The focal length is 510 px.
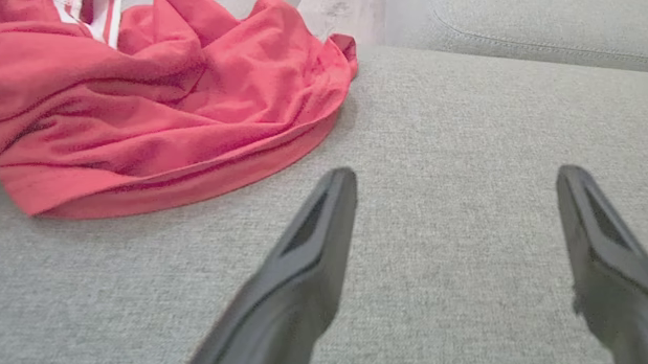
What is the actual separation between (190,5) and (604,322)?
1.035 ft

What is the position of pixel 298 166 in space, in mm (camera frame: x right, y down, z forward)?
(-11, -8, 260)

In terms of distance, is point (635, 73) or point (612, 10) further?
point (612, 10)

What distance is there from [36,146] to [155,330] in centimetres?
9.5

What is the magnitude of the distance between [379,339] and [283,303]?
0.118 m

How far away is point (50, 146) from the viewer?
0.234 m

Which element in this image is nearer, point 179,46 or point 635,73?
point 179,46

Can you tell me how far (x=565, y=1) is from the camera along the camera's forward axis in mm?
613

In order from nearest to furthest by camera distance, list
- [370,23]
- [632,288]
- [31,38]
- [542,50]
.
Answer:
1. [632,288]
2. [31,38]
3. [542,50]
4. [370,23]

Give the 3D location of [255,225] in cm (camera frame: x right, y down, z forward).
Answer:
(-2.7, 1.8, 22.9)

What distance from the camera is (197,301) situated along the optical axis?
0.202 metres

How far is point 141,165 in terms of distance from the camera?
9.47 inches

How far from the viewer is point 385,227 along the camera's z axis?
0.747 ft

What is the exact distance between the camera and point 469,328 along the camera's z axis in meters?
0.187

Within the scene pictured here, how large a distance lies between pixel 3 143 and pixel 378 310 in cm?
16.1

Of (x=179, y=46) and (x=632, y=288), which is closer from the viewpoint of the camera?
(x=632, y=288)

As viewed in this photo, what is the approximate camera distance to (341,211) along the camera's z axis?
9.7 cm

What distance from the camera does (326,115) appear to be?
0.273m

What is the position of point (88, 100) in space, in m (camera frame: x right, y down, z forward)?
(-0.097, -0.035, 0.242)

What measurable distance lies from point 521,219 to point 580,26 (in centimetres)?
46.5

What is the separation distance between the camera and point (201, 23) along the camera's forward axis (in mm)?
331

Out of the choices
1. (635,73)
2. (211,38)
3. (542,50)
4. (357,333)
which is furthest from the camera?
(542,50)

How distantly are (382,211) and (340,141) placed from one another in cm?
5.9
